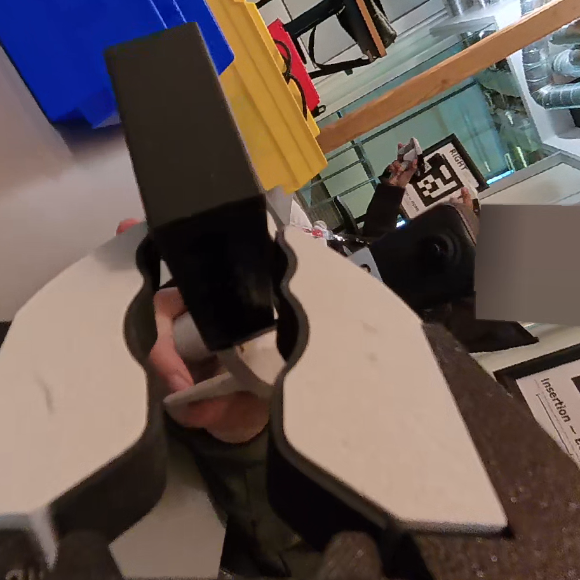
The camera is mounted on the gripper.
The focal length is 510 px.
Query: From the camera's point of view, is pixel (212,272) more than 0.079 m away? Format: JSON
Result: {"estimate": true}
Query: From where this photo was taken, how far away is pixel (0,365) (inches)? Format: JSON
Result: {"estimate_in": 3.0}
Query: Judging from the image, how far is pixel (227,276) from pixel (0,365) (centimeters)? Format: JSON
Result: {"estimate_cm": 5.6}
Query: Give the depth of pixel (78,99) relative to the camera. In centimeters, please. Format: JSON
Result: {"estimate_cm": 30.7}
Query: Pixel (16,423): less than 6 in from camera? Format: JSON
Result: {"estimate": true}
